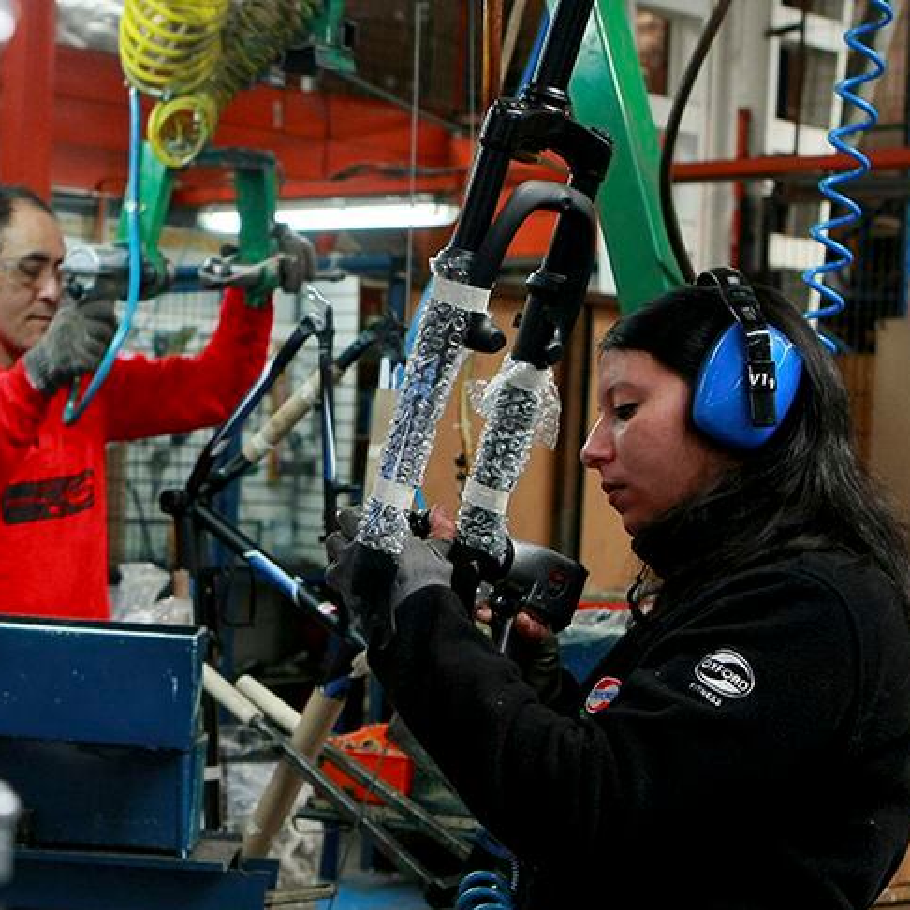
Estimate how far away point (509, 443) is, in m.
1.758
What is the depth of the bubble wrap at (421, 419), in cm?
145.6
